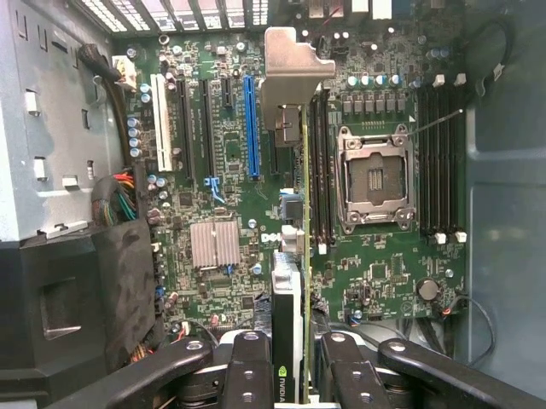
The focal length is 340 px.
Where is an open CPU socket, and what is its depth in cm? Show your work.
Location: (375, 175)
Endpoints: (373, 135), (376, 222)
Size in the image = √((376 - 373)² + (222 - 135)²) = 87 px
Real size ≈ 8.3 cm
Distance = focal length × real size / size in the image = 340 × 8.3 / 87 = 32.4 cm
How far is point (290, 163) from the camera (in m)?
0.32
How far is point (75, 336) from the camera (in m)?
0.20
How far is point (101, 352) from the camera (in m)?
0.21
